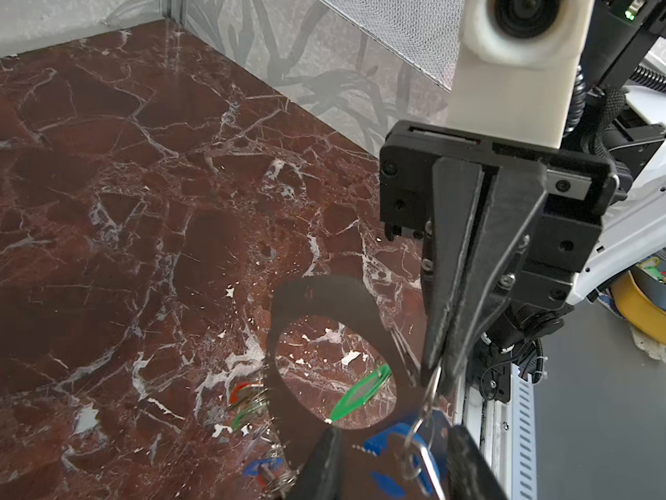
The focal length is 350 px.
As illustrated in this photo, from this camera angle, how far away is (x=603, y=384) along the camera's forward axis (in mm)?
549

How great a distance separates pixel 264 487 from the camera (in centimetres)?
33.1

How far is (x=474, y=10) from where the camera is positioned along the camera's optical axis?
0.105 meters

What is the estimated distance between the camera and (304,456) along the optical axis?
1.121 feet

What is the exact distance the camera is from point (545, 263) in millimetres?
156

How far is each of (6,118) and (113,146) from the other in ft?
0.326

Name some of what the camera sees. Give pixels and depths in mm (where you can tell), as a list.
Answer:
- blue key [420, 458]
- keyring [321, 296]
- green key [363, 391]
- red key [241, 393]: 374 mm

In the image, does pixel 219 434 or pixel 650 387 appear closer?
pixel 219 434

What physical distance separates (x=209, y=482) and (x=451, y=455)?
0.309 metres

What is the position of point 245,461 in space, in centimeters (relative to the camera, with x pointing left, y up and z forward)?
(7.6, -18.0, 34.1)

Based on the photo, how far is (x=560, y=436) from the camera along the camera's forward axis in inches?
18.06

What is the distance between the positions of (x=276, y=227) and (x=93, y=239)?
0.643ft

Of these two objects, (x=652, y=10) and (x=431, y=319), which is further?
(x=652, y=10)

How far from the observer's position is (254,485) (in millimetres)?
332

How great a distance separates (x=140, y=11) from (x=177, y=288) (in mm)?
568

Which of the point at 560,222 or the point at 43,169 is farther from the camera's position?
the point at 43,169

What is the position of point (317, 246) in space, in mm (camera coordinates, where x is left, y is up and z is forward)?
(17, 5, 519)

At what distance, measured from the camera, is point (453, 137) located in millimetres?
156
